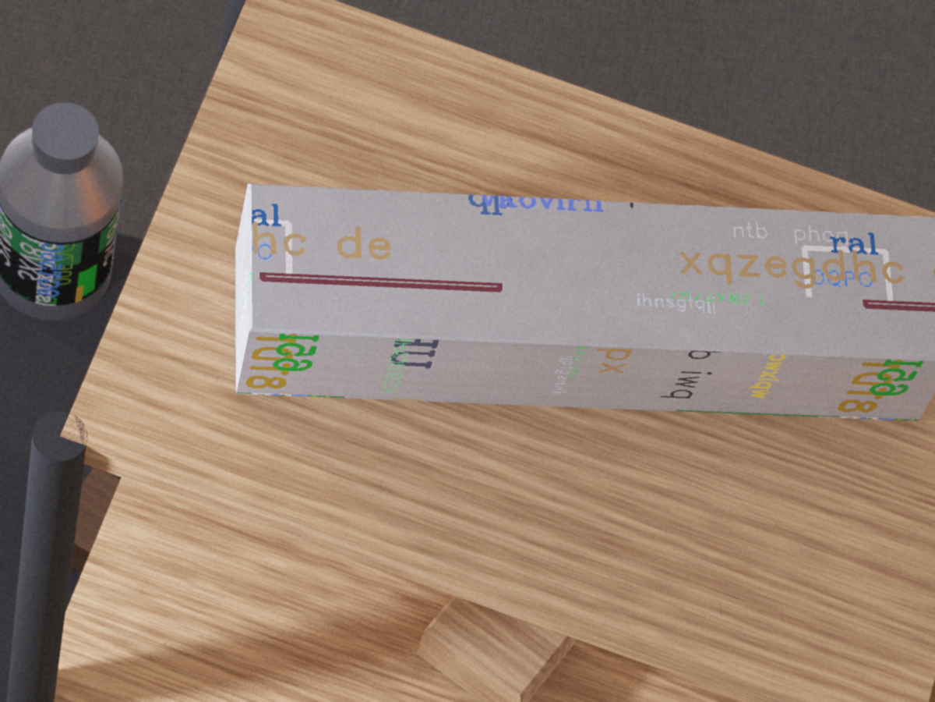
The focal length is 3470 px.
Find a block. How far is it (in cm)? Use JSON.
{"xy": [492, 651], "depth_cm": 115.3}
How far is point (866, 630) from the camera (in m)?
0.986
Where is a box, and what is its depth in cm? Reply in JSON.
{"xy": [583, 303], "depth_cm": 97.7}
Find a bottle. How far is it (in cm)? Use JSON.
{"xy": [58, 214], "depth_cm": 158.0}
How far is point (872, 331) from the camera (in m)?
0.987
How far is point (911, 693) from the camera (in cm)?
97.9
